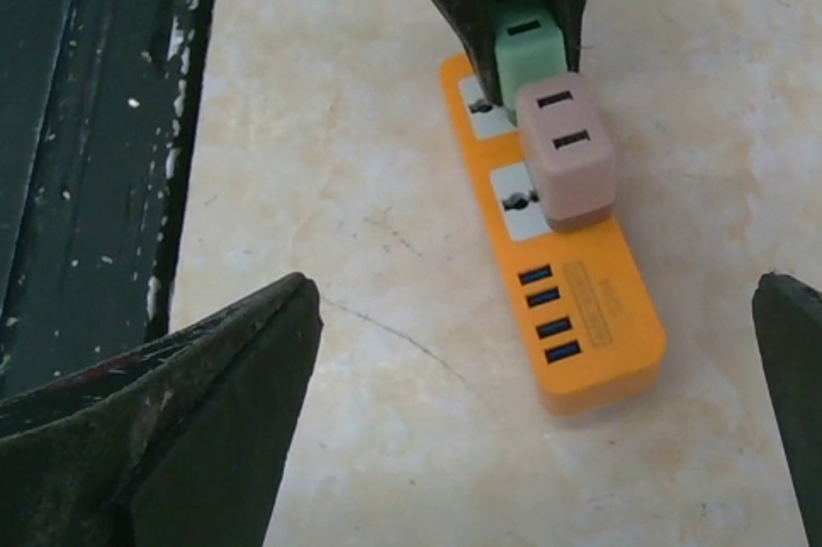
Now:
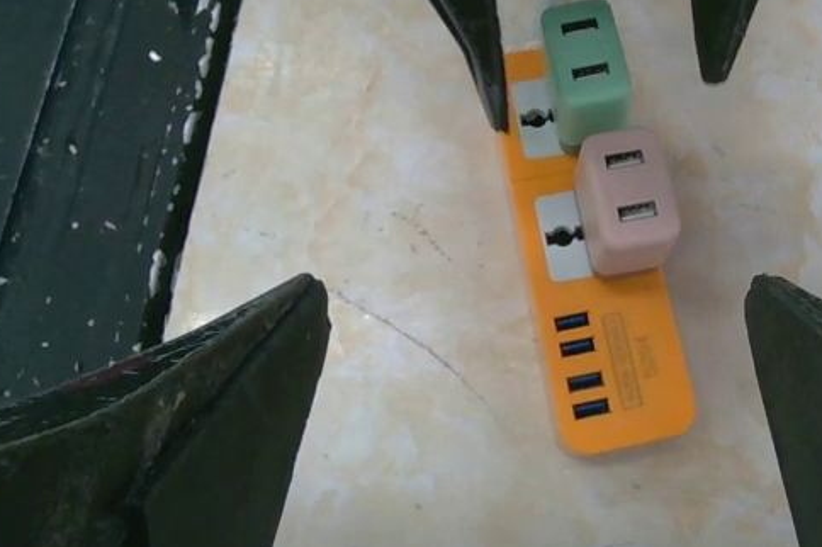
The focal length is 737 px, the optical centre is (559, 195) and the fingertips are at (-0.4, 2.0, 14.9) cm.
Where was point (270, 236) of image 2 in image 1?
[254, 253]
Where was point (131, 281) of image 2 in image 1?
[130, 307]
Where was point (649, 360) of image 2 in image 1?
[614, 300]
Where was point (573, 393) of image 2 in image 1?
[543, 339]
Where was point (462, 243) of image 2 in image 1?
[431, 239]
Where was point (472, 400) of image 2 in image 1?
[453, 380]
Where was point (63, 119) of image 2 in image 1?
[55, 169]
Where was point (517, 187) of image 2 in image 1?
[472, 169]
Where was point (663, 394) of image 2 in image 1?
[631, 329]
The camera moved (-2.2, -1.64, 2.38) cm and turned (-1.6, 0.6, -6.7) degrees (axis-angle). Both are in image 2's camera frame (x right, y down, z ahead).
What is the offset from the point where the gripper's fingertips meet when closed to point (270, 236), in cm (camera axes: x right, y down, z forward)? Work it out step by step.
In image 1: (254, 253)
Lens distortion: small
Corrected for the turn = (254, 253) rotated by (1.6, -0.6, 6.7) degrees = (242, 196)
Shift in y = 196 - 236 = -40 px
Pixels from centre = 196 - 195 = 1 px
Depth = (focal length * move down - pixels from centre * move ahead) / shift = (737 * (-1.64) - 1 * 2.38) / (-40) = (-1208.68 - 2.38) / (-40) = -1211.06 / (-40) = 30.3 cm
Right of the camera = (x - centre x) * depth / focal length = (270 - 559) * 30.3 / 737 = -11.9 cm
Down from the camera = (y - centre y) * depth / focal length = (236 - 195) * 30.3 / 737 = 1.7 cm
Offset = (right, down, depth) - fingertips = (-11.9, 1.7, 30.3) - (-0.4, 2.0, 14.9) = (-11.5, -0.3, 15.4) cm
Is that point where the fingertips would close? no
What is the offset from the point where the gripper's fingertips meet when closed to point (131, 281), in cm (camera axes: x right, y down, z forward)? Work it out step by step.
In image 1: (130, 307)
Lens distortion: small
Corrected for the turn = (130, 307) rotated by (1.6, -0.6, 6.7) degrees = (112, 235)
Shift in y = 235 - 281 = -46 px
Pixels from centre = 235 - 195 = 40 px
Depth = (focal length * move down - pixels from centre * move ahead) / shift = (737 * (-1.64) - 40 * 2.38) / (-46) = (-1208.68 - 95.2) / (-46) = -1303.88 / (-46) = 28.3 cm
Right of the camera: about -16.6 cm
Down from the camera: about 3.4 cm
Offset = (right, down, depth) - fingertips = (-16.6, 3.4, 28.3) - (-0.4, 2.0, 14.9) = (-16.2, 1.4, 13.4) cm
Is that point where the fingertips would close? no
